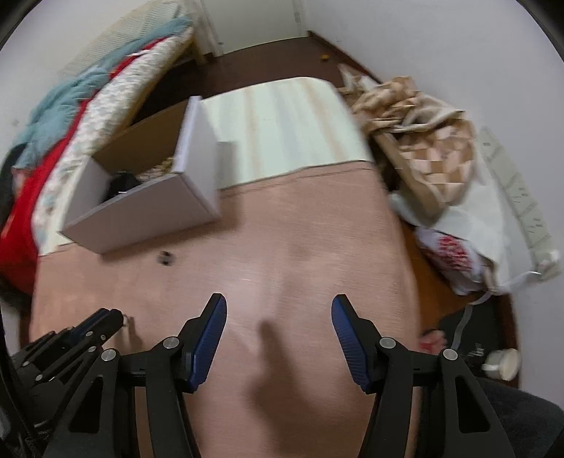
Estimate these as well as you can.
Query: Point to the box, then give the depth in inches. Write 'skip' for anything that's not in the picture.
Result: <141, 216>, 6.6 in
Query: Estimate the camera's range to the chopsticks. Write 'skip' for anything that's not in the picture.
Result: skip
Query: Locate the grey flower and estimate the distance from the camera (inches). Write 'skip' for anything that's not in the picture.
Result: skip
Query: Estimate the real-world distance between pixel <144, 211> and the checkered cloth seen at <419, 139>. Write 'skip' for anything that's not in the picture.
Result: 25.8 in.
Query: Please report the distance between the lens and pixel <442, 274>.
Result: 19.4 in.
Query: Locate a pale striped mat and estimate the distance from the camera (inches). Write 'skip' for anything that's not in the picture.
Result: <280, 132>, 9.4 in
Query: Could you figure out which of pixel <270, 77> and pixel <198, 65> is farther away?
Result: Pixel <198, 65>.
